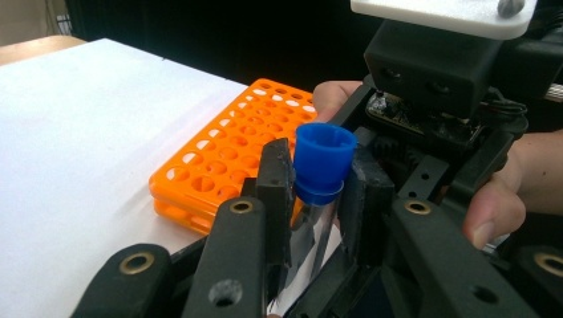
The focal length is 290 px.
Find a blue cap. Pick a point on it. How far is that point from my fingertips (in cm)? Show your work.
Where the fingertips would meet: pixel (307, 164), depth ≈ 11.2 cm
Blue cap: pixel (315, 182), depth ≈ 8.7 cm
Forward = object depth − fingertip depth = 8.7 − 11.2 = -2.5 cm
Right of the fingertips ≈ 0.0 cm
Down from the fingertips ≈ 0.5 cm
Straight-line distance = √(forward² + right² + down²) = √((-2.5)² + 0.0² + 0.5²) = 2.5 cm
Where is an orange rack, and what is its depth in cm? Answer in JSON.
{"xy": [198, 179], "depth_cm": 23.1}
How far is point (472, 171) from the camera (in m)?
0.11
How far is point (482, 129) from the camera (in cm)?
11.8
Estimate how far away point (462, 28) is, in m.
0.08
